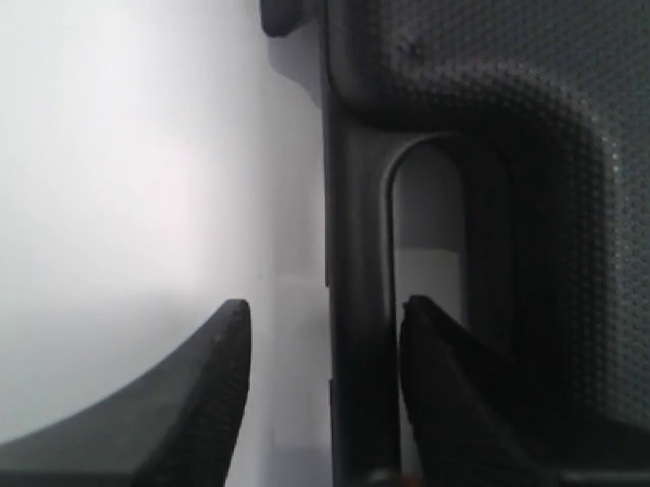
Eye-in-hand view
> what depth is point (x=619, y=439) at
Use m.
Approximately 0.060m.
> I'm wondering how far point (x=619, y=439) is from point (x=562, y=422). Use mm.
Approximately 7mm.
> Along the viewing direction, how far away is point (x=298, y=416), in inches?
Approximately 5.5in.
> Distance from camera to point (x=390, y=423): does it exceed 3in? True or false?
True.
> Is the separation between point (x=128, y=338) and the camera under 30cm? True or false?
True.
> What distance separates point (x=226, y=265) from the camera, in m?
Approximately 0.137m.
